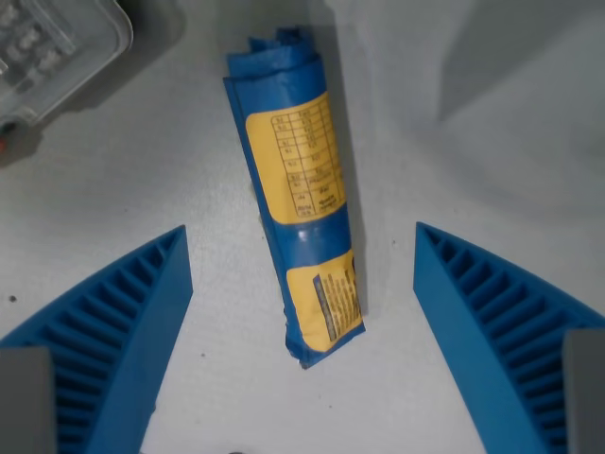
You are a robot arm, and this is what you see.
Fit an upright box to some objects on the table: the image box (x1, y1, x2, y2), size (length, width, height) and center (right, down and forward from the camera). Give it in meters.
1. blue plastic packet: [224, 28, 365, 367], [0.147, 0.039, 0.029], [0.000, -0.008, 0.253] m

